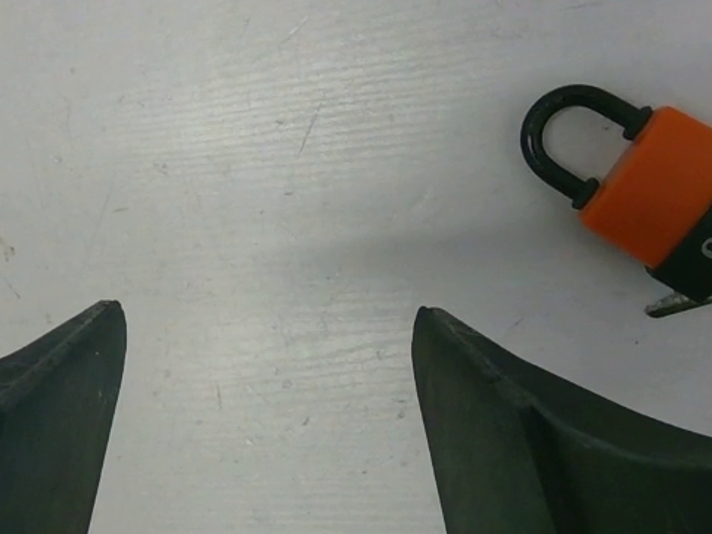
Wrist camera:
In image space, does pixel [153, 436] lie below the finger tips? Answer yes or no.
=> Yes.
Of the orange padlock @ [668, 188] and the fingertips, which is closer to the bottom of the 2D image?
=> The fingertips.
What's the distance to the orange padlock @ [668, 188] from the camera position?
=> ~183 mm.
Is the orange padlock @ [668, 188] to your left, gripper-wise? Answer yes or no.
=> No.
